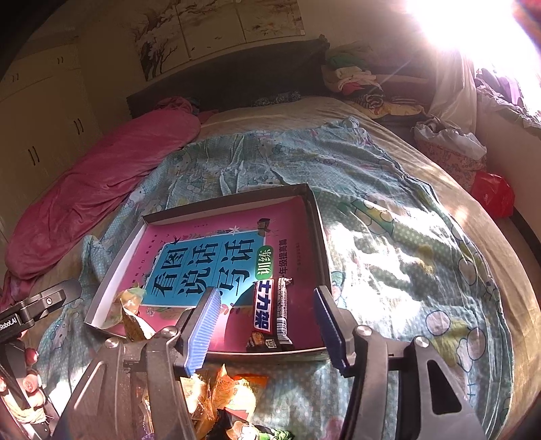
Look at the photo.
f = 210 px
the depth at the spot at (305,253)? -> I'd estimate 22.9 cm.
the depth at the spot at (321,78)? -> I'd estimate 142.0 cm.
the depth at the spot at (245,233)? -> I'd estimate 28.0 cm.
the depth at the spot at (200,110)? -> I'd estimate 169.7 cm.
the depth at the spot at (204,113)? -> I'd estimate 159.2 cm.
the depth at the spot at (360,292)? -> I'd estimate 18.4 cm.
